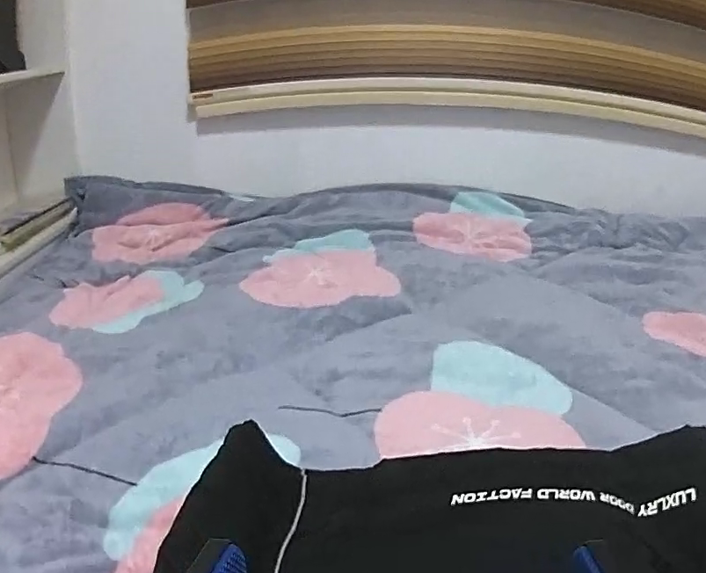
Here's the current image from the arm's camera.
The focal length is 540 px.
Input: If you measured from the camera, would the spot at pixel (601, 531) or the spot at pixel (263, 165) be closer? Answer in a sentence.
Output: Between the spot at pixel (601, 531) and the spot at pixel (263, 165), the one more in the foreground is the spot at pixel (601, 531).
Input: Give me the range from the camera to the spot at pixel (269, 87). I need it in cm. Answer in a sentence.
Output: The depth of the spot at pixel (269, 87) is 102.0 centimetres.
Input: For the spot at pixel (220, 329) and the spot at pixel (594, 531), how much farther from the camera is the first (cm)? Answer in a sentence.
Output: The additional distance from the camera to the spot at pixel (220, 329), beyond the spot at pixel (594, 531), is 39.2 centimetres.
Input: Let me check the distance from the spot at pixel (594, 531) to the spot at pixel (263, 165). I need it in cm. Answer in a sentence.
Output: The estimated distance from the spot at pixel (263, 165) to the spot at pixel (594, 531) is 98.5 centimetres.
